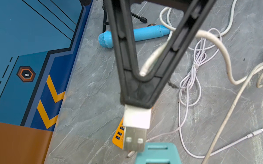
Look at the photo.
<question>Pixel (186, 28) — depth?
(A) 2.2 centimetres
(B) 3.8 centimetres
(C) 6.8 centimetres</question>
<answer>(C)</answer>
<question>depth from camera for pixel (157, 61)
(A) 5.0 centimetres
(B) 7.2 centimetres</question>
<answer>(B)</answer>
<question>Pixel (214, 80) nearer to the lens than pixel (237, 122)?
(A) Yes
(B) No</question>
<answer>(B)</answer>
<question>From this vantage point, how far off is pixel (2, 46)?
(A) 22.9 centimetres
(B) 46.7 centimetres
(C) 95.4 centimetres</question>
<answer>(B)</answer>
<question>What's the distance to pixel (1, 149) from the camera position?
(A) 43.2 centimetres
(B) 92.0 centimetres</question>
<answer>(A)</answer>
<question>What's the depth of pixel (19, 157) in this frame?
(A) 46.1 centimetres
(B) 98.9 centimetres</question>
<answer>(A)</answer>
